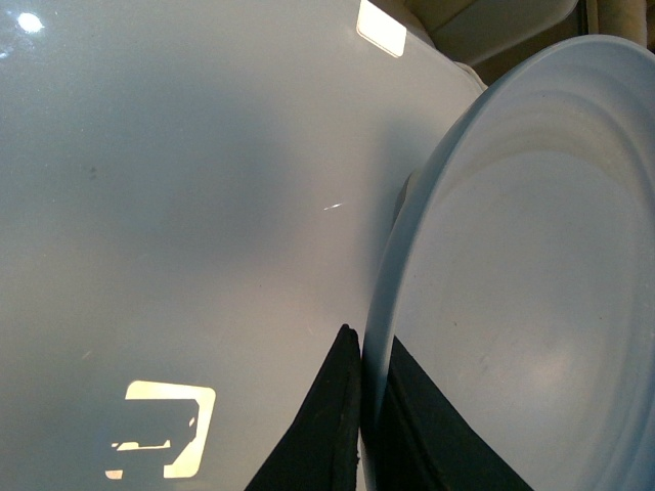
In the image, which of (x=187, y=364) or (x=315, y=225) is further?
(x=315, y=225)

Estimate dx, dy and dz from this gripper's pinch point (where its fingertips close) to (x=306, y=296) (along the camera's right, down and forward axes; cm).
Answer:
(-3.1, 2.9, 34.9)

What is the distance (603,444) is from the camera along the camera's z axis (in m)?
0.174

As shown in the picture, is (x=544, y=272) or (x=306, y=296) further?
(x=306, y=296)

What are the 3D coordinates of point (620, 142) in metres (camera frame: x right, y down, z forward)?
(0.116, -0.043, 0.160)

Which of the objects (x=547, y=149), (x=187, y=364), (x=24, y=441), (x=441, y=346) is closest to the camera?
(x=441, y=346)

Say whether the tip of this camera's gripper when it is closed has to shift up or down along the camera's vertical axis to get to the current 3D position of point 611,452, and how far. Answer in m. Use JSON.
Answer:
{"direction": "down", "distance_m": 0.067}

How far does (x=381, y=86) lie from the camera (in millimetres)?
556

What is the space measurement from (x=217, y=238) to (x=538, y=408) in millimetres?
323

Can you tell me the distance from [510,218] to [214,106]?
364 mm

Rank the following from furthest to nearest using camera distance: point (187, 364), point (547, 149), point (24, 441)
1. point (187, 364)
2. point (24, 441)
3. point (547, 149)

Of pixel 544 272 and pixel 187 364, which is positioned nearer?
pixel 544 272

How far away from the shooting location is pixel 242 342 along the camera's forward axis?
0.404 m

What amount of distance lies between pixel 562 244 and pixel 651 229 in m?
0.061

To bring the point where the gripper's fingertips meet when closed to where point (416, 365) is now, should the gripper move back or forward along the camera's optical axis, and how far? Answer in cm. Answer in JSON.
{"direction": "back", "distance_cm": 2.1}

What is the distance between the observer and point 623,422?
0.588 feet

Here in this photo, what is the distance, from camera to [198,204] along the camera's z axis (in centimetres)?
39.9

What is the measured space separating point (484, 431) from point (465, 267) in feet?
0.187

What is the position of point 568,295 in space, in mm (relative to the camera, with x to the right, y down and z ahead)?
(93, 17, 155)

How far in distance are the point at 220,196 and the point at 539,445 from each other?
1.132 ft

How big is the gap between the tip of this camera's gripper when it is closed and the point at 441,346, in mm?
34

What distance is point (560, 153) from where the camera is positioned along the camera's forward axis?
0.148 m

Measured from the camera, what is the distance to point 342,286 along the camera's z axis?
18.79 inches

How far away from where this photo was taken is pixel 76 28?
36.1 cm

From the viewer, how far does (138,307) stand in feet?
1.173

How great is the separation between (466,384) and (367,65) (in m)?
0.512

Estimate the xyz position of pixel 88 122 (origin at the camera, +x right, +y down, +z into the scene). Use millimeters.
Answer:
(-209, -113, 355)
